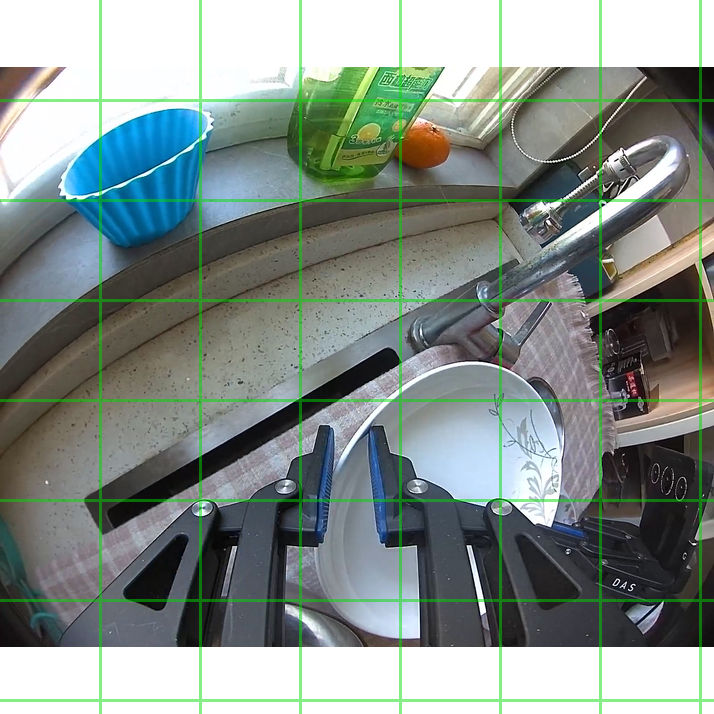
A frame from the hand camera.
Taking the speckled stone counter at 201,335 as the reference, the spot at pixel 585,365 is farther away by 18.0 cm.
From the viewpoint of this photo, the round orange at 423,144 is 21.9 cm away.
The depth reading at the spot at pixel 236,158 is 18.4 cm.
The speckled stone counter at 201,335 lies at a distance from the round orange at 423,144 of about 30.0 cm.
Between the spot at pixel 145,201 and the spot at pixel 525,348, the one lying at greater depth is the spot at pixel 525,348.
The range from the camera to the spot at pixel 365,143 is 16.9 cm.
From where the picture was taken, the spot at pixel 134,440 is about 17.7 cm away.
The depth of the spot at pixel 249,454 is 19.3 cm.
